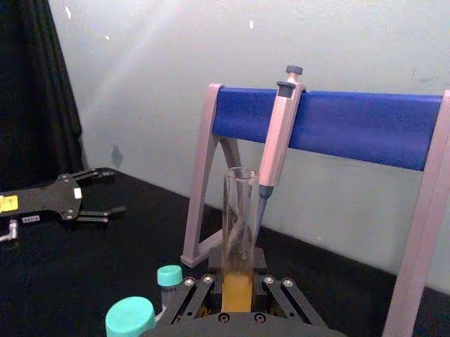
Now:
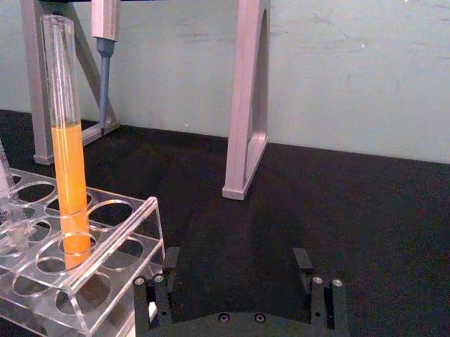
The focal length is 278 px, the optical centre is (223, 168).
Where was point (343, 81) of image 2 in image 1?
out of view
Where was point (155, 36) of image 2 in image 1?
[301, 154]
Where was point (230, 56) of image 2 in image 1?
[381, 184]
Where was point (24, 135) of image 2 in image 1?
[171, 222]
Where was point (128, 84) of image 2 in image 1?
hidden
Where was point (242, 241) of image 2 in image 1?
out of view
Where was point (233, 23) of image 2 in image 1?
hidden
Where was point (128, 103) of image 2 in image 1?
hidden
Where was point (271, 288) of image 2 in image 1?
out of view
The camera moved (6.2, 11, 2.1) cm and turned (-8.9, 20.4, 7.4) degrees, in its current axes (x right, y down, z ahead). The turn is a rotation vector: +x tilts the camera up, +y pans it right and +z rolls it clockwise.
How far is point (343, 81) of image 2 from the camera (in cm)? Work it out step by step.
In image 1: out of view, so can't triangulate
Depth ≈ 39.3 cm
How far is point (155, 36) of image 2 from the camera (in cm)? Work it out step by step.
In image 1: (301, 154)
Lens distortion: small
Corrected for the turn = (301, 154) rotated by (8.9, -20.4, -7.4) degrees = (195, 107)
Parallax in y = 107 - 36 = 71 px
Pixels from centre = 107 - 168 = -61 px
Depth = (focal length * move down - pixels from centre * move ahead) / parallax = (278 * 11 - (-61) * 2.1) / 71 = (3058 - (-128.1)) / 71 = 3186.1 / 71 = 44.9 cm
